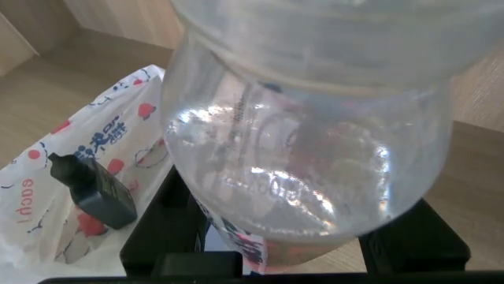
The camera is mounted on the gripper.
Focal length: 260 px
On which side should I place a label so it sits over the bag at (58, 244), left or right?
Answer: left
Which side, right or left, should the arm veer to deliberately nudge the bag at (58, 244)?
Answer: left
